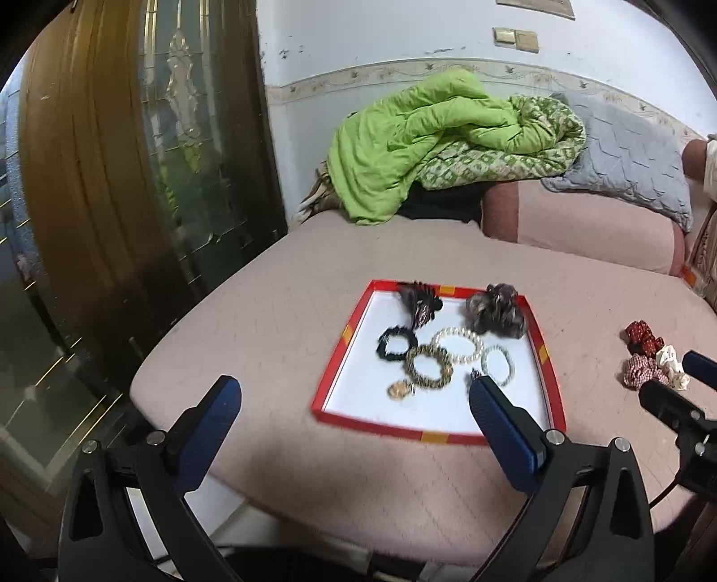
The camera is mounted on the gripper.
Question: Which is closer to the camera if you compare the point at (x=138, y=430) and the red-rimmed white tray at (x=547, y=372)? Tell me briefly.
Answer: The closer one is the red-rimmed white tray at (x=547, y=372).

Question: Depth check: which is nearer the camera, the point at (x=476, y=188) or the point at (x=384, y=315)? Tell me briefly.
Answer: The point at (x=384, y=315).

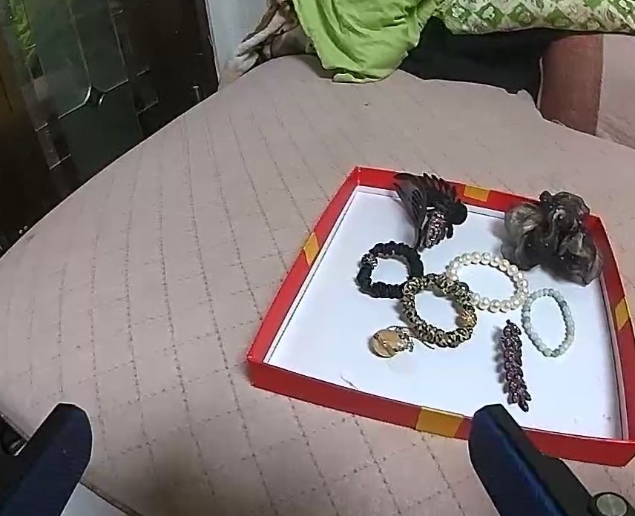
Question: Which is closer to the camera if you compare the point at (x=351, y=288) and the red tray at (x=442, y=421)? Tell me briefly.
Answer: The closer one is the red tray at (x=442, y=421).

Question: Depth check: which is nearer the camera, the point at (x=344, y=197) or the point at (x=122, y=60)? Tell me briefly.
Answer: The point at (x=344, y=197).

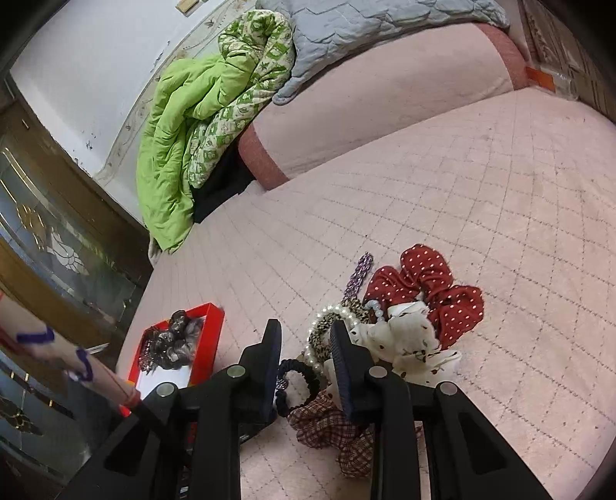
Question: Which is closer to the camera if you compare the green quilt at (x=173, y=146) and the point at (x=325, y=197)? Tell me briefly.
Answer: The closer one is the point at (x=325, y=197).

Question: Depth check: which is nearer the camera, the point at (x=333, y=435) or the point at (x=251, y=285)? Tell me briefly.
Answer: The point at (x=333, y=435).

